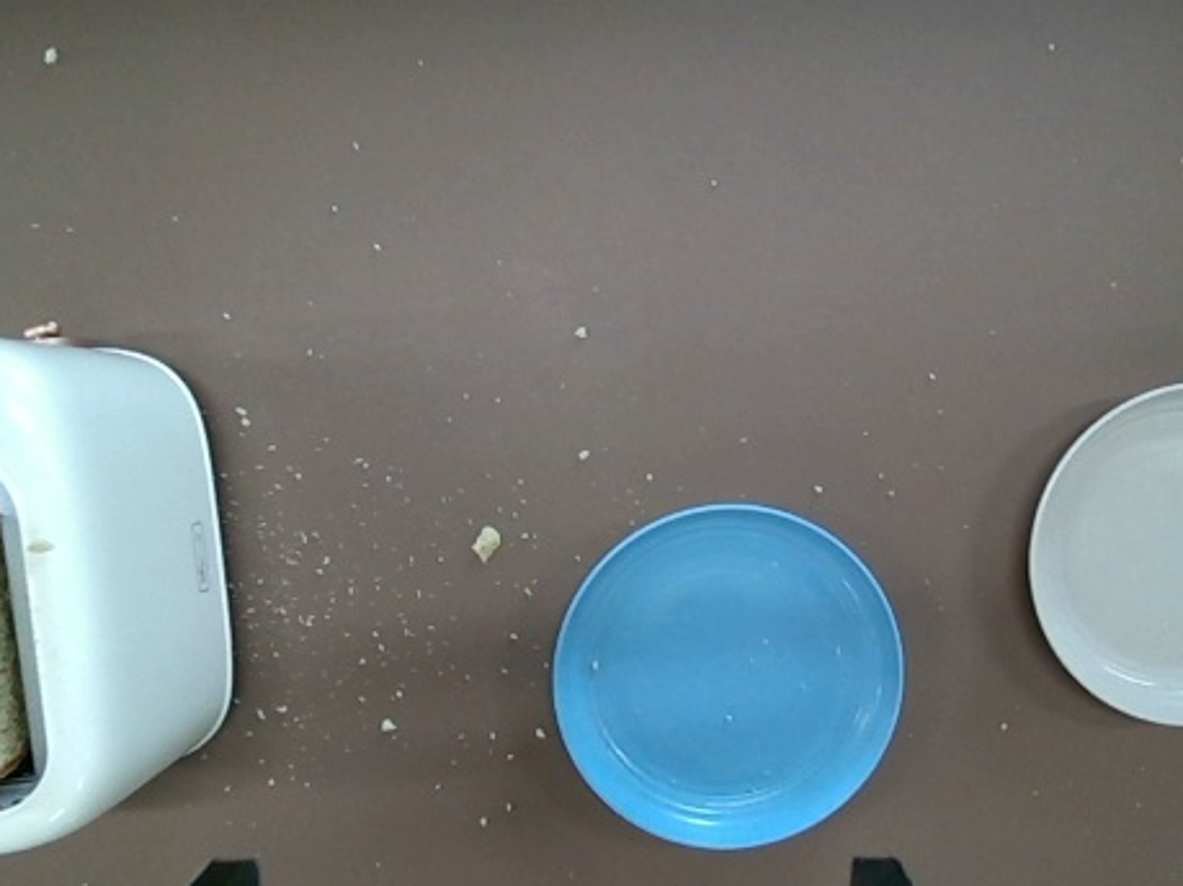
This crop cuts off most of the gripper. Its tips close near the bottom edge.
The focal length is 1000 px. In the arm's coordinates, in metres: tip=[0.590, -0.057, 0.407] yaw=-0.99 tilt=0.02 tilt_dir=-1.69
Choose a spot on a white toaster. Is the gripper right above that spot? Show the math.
White toaster: at (83, 439)
Spot straight below the gripper: (594, 539)
Gap right in the picture: about -0.216 m
Gap up in the picture: about 0.066 m
Picture right, in the arm's axes = (cos(yaw), sin(yaw)) = (cos(-0.99), sin(-0.99)) = (0.549, -0.836)
Picture up, in the arm's axes = (-sin(yaw), cos(yaw)) = (0.836, 0.549)
Move = gap right * picture right + gap up * picture up = -0.216 * (0.549, -0.836) + 0.066 * (0.836, 0.549) = (-0.063, 0.217) m
Target = tip + move = (0.590, -0.057) + (-0.063, 0.217) = (0.527, 0.160) m
Distance to move = sqrt((-0.063)^2 + 0.217^2) = 0.226 m
Lined up (within 0.02 m)? 0.226 >= 0.02, so no
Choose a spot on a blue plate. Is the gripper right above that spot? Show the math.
Blue plate: at (730, 665)
Spot straight below the gripper: (594, 539)
Gap right in the picture: about 0.077 m
Gap up in the picture: about -0.074 m
Picture right, in the arm's axes = (cos(yaw), sin(yaw)) = (cos(-0.99), sin(-0.99)) = (0.549, -0.836)
Picture up, in the arm's axes = (-sin(yaw), cos(yaw)) = (0.836, 0.549)
Move = gap right * picture right + gap up * picture up = 0.077 * (0.549, -0.836) + (-0.074) * (0.836, 0.549) = (-0.020, -0.105) m
Target = tip + move = (0.590, -0.057) + (-0.020, -0.105) = (0.570, -0.162) m
Distance to move = sqrt((-0.020)^2 + (-0.105)^2) = 0.107 m
Lined up (within 0.02 m)? 0.107 >= 0.02, so no
